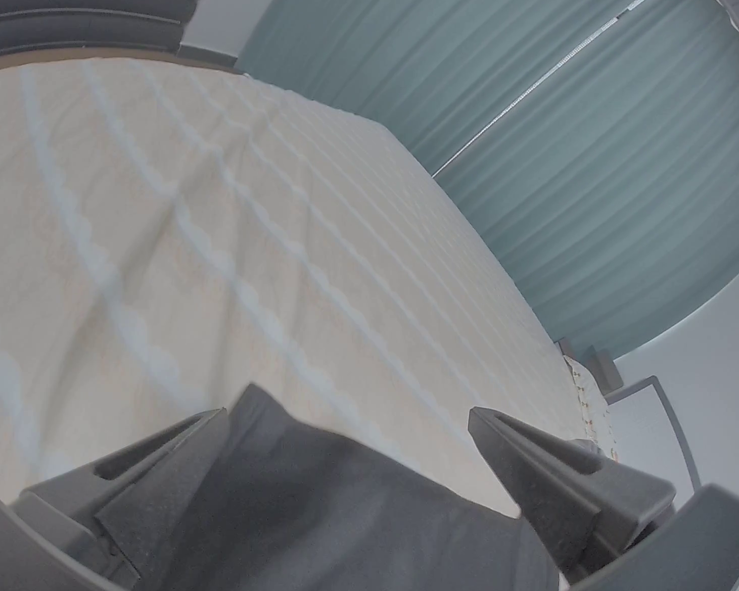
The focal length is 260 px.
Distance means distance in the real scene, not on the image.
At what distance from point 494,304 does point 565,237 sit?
100.0 cm

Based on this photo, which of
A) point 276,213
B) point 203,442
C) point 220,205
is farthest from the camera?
point 276,213

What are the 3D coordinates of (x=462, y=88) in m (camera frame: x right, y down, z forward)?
(0.495, -1.047, 1.081)

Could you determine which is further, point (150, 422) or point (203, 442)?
point (150, 422)

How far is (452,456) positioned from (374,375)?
0.420 ft

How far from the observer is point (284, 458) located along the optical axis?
128 mm

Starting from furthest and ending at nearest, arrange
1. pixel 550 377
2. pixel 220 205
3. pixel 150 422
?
pixel 550 377 > pixel 220 205 > pixel 150 422

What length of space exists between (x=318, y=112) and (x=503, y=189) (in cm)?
109.0

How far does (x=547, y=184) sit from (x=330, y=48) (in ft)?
4.705

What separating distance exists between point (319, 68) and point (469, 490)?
190.1cm

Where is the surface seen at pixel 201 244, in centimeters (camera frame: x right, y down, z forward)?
(-12.3, -3.8, 16.8)

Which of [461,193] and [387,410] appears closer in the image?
[387,410]

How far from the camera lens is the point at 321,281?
24.2 cm

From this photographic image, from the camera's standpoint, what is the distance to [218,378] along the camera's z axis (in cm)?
13.4

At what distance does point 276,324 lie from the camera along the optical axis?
7.22 inches

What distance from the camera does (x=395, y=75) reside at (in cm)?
114.4

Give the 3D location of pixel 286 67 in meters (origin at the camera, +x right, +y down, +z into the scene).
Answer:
(-0.501, -1.467, 1.281)

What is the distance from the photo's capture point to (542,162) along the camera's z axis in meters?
1.113

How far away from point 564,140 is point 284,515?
64.27 inches

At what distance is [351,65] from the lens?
1178 mm

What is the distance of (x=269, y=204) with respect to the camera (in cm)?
24.5

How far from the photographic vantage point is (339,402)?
189 mm
